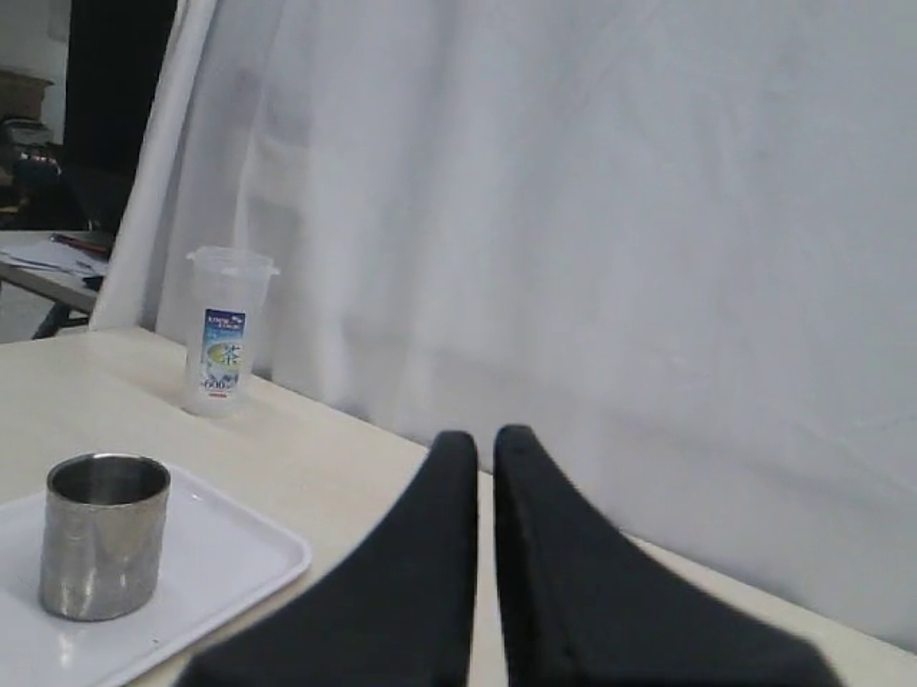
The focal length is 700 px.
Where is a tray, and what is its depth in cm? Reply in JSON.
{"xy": [227, 557], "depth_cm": 54.7}
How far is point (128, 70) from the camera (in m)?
1.290
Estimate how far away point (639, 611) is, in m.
0.067
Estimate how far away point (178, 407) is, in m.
0.794
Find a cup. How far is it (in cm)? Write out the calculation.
Position in the image: (80, 578)
Opposite edges: (97, 620), (111, 453)
Size in pixels = √((111 − 97)² + (620 − 453)²) = 168 px
Physical size ≈ 10.6 cm
Depth = focal length × physical size ÷ size in pixels = 700 × 10.6 ÷ 168 = 44.2 cm
